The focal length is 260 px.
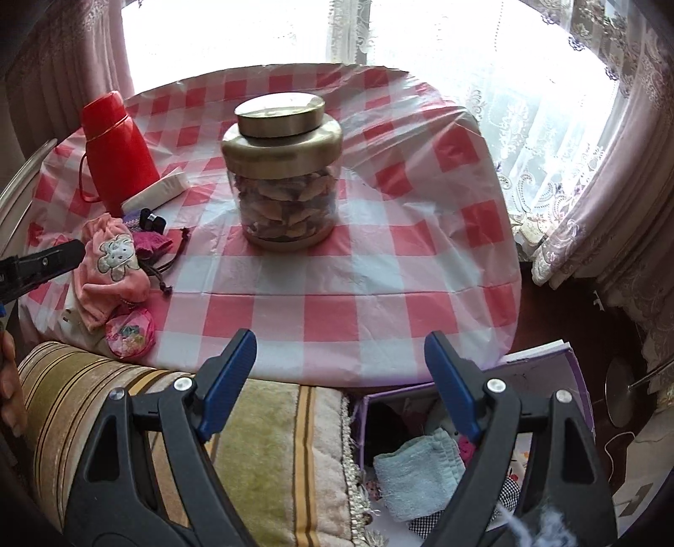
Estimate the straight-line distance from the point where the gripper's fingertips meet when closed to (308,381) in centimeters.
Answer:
12.9

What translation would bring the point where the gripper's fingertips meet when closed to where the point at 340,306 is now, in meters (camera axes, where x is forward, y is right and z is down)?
(0.150, -0.002, 0.012)

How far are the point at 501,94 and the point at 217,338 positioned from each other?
909mm

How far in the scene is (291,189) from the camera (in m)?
0.262

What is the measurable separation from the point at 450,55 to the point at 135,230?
835mm

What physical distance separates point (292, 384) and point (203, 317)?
12.7cm

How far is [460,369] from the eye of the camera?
0.081 metres

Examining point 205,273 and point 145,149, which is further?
point 145,149

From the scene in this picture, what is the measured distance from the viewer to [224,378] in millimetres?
79

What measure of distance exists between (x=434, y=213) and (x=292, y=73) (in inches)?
18.51

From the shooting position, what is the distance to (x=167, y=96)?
461 mm

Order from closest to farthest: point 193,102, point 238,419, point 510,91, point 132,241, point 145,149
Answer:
point 238,419, point 132,241, point 145,149, point 193,102, point 510,91

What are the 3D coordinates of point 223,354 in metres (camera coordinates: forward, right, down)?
(0.091, -0.046, 0.037)

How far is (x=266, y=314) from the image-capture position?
0.267 m

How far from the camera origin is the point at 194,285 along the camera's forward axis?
0.928 feet

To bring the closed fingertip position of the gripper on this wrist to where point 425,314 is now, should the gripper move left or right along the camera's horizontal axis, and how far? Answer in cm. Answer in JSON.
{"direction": "right", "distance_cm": 9.4}

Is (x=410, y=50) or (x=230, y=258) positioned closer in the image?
(x=230, y=258)

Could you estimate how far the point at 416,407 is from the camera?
0.283 metres

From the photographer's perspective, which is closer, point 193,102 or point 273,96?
point 273,96

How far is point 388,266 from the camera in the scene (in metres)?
0.314

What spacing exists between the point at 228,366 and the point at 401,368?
19.7cm

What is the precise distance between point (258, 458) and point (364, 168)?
16.51 inches

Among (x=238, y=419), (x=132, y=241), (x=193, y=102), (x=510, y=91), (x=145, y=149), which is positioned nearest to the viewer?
(x=238, y=419)

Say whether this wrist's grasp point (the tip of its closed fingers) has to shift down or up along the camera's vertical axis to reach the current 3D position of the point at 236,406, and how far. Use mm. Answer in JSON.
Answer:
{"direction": "down", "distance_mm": 75}

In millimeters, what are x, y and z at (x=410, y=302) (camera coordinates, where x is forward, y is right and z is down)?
(284, 79, 46)

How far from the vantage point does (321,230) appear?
0.324 m

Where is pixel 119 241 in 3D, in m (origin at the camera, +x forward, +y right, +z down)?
(0.248, -0.292, -0.027)
